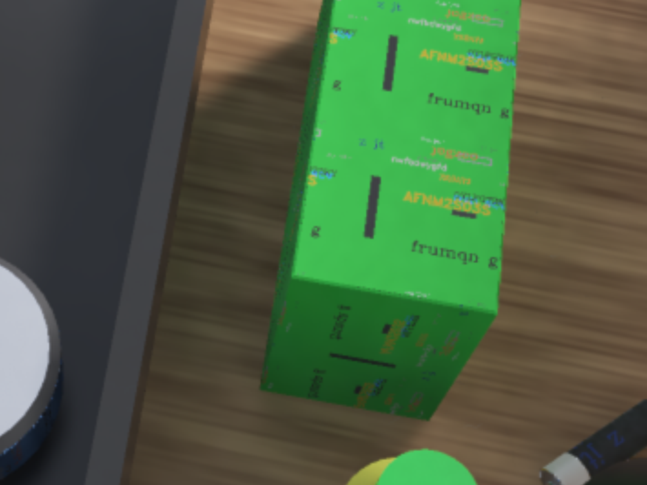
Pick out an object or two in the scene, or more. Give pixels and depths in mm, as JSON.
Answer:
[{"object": "battery", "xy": [605, 449], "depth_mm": 496}]

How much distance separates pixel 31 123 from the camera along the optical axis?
53.7 cm

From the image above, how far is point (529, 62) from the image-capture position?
0.587 meters

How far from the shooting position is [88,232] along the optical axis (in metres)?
0.518

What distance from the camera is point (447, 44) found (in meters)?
0.462

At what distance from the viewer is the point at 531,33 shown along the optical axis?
0.594 m

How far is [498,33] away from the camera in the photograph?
0.467 m

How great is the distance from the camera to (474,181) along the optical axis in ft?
1.440

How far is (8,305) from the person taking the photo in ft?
1.517
